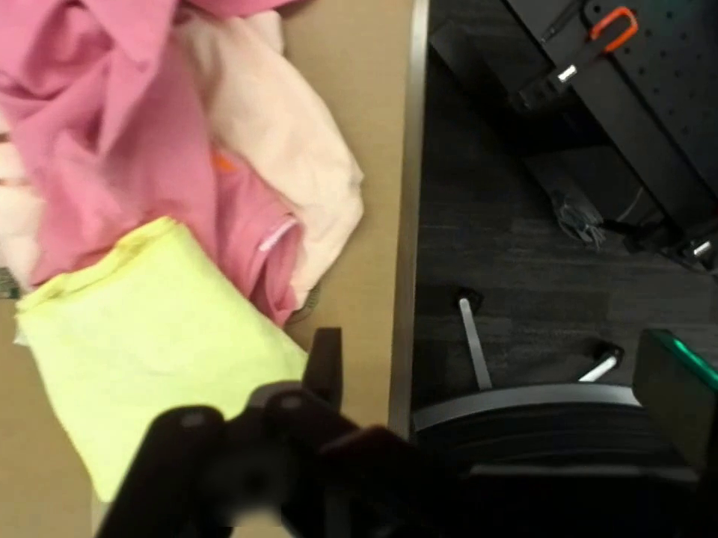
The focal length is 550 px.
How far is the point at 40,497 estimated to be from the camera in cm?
41.6

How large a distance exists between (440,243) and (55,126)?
1.143 m

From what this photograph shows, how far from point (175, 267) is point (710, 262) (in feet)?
1.735

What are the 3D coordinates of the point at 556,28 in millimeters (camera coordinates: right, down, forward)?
(197, -241, 541)

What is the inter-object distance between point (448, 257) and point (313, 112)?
106.9 centimetres

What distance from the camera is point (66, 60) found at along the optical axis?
11.30 inches

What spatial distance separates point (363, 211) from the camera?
370 mm

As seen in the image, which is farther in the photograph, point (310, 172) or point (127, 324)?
point (310, 172)

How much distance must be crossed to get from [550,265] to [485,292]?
176mm

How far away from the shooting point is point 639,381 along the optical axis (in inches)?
6.10

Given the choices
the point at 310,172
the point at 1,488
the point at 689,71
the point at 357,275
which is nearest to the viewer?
the point at 310,172

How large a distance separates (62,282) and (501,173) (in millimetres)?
1170

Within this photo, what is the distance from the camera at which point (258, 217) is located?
13.32 inches

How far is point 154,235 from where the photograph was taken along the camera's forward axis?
0.307m

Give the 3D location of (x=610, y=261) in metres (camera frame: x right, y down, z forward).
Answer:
(0.640, -0.018, 1.363)

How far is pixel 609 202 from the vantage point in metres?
1.251

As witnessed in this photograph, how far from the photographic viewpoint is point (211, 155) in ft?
1.071

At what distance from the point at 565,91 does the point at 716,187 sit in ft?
0.611

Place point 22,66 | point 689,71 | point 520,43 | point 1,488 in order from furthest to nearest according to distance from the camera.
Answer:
1. point 520,43
2. point 689,71
3. point 1,488
4. point 22,66

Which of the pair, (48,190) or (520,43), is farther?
(520,43)

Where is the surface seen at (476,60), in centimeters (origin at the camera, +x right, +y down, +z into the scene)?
(27.2, -48.6, 126.4)

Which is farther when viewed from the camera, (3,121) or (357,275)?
(357,275)

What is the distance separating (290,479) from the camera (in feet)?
0.375
